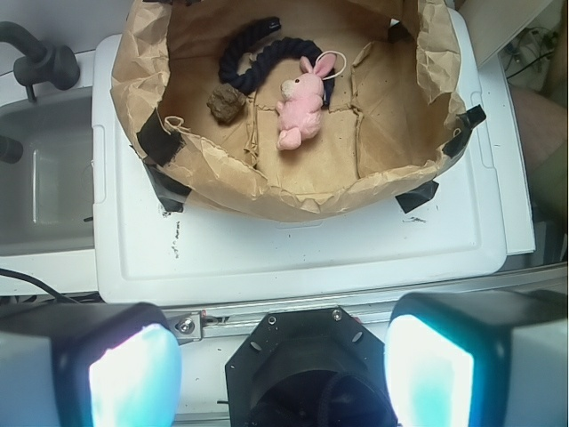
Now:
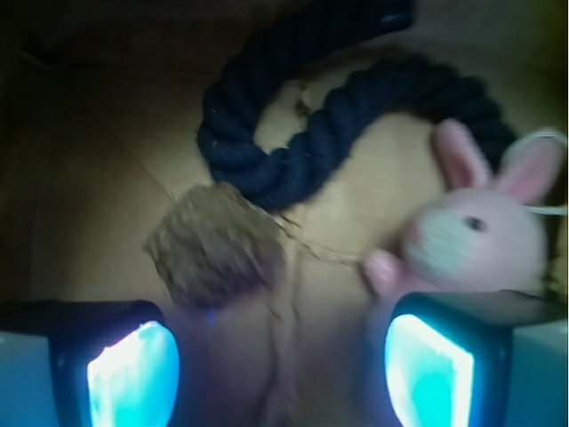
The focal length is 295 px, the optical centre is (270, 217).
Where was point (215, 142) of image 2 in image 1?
[224, 73]
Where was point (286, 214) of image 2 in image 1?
[249, 95]
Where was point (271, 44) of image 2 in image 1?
[237, 42]
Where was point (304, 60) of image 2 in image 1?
[247, 45]
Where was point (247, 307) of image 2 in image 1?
[239, 124]
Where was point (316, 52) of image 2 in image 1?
[250, 42]
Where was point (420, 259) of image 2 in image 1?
[284, 94]
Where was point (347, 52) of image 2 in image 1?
[264, 40]
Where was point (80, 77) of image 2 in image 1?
[177, 62]
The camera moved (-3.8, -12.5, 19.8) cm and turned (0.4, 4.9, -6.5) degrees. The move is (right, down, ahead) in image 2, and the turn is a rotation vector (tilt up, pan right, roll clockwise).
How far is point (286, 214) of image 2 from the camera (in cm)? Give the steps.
Same point in image 1: (249, 95)
Lens distortion: small
With the camera's turn undone = (249, 95) rotated by (-0.4, -4.9, 6.5) degrees = (238, 93)
Shift in y = 93 − 214 = -121 px
Pixels from centre = 93 − 217 = -124 px
Depth = (focal length × move down − pixels from centre × move ahead) / shift = (295 × (-12.5) − (-124) × 19.8) / (-121) = (-3687.5 − (-2455.2)) / (-121) = -1232.3 / (-121) = 10.2 cm
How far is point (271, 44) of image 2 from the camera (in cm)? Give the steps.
Same point in image 1: (237, 42)
Lens distortion: small
With the camera's turn undone = (237, 42) rotated by (-0.4, -4.9, 6.5) degrees = (232, 39)
Shift in x = 232 − 271 = -39 px
Pixels from centre = 232 − 270 = -38 px
Depth = (focal length × move right − pixels from centre × move ahead) / shift = (295 × (-3.8) − (-38) × 19.8) / (-39) = (-1121 − (-752.4)) / (-39) = -368.6 / (-39) = 9.5 cm
